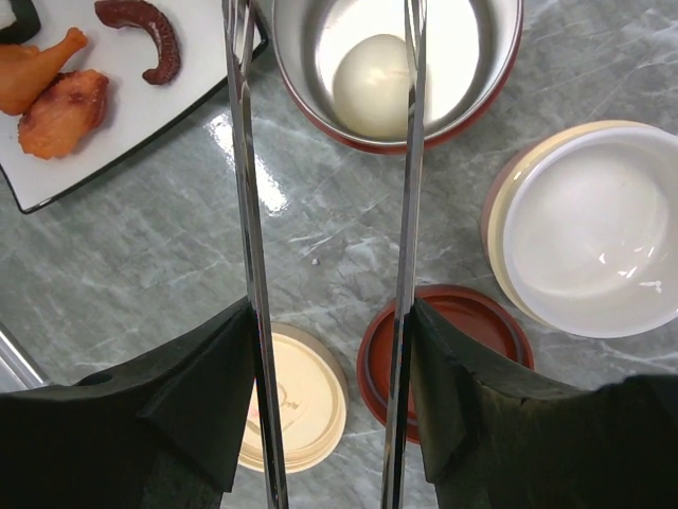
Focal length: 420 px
Prompt: Hey, is the white plate located at (x=142, y=108) within 20 inches of your fingertips right now?
Response: yep

Prompt: How much approach distance remains between the fingertips and the sushi-roll slice, in inches? Number only.
Response: 7.8

Prompt: What's the sideways correction so the jaws line up with the sushi-roll slice, in inches?
Response: left by 8.0

